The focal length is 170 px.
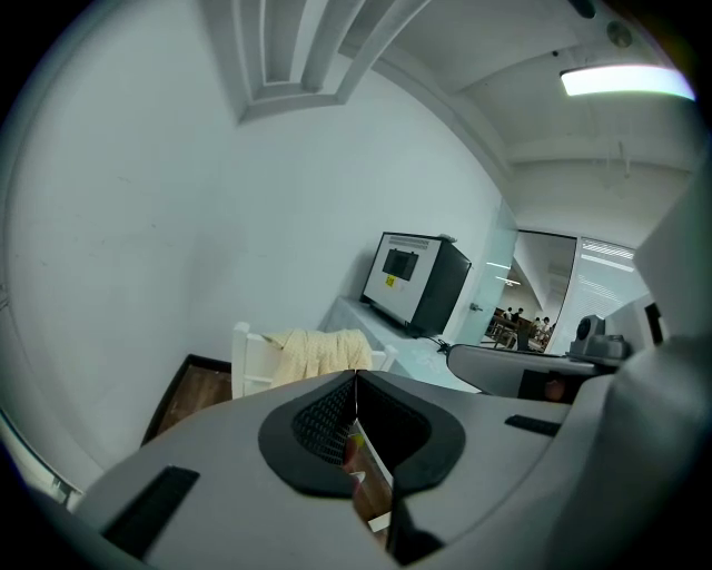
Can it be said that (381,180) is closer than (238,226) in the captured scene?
No

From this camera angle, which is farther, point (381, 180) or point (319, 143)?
point (381, 180)

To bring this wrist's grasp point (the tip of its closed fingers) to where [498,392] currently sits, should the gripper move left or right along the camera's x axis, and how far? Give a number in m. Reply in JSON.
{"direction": "right", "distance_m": 0.077}

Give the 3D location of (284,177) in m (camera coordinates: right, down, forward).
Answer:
(-0.402, -0.612, 0.803)

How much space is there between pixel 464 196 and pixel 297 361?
6.100 feet

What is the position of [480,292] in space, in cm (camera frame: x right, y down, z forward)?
(149.9, 6.9, 176.2)

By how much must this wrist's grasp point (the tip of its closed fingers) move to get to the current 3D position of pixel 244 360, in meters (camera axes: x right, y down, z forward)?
(-0.223, 0.088, 0.163)

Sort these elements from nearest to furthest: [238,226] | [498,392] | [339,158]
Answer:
1. [498,392]
2. [238,226]
3. [339,158]

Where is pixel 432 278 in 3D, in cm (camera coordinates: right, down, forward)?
(32.8, -3.3, 68.5)

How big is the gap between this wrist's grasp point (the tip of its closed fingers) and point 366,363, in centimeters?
23.0

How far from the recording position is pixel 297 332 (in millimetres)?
307

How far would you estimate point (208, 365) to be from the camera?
2.896 ft

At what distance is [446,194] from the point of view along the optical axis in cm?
124.8

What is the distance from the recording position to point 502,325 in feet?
10.762

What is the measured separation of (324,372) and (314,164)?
1.051 metres

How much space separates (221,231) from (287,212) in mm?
380

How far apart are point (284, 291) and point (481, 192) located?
6.978ft

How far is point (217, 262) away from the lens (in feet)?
2.545

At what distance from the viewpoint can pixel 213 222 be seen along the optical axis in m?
0.713

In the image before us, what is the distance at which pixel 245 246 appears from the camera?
2.694 feet

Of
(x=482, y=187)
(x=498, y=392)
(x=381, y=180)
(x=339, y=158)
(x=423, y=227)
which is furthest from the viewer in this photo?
(x=482, y=187)

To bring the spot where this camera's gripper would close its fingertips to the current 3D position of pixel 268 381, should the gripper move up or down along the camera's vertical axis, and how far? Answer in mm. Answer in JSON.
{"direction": "down", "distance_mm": 146}

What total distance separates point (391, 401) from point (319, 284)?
100.5cm

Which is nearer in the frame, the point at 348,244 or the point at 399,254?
the point at 399,254

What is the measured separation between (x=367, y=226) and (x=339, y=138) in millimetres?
598

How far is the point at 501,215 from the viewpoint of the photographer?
167.2cm

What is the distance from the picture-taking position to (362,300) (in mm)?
1038
